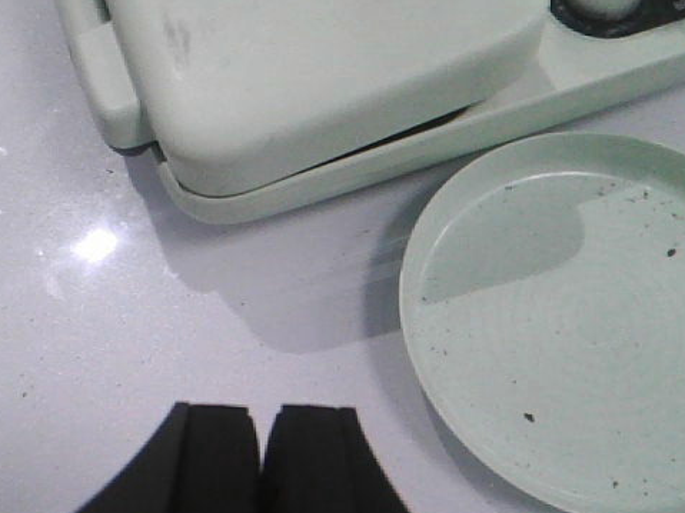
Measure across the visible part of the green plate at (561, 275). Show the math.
Actual size: about 17.7 cm
Opposite edges: (561, 135), (561, 507)
Apparent size = 507 - 135 = 372 px
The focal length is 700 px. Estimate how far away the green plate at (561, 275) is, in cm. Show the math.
Depth = focal length * actual size / apparent size = 700 * 17.7 / 372 = 33.3 cm
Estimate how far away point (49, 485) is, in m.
0.312
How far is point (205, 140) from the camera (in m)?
0.269
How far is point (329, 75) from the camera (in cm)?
27.0
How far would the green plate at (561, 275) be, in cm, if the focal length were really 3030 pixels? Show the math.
Depth = focal length * actual size / apparent size = 3030 * 17.7 / 372 = 144.2 cm
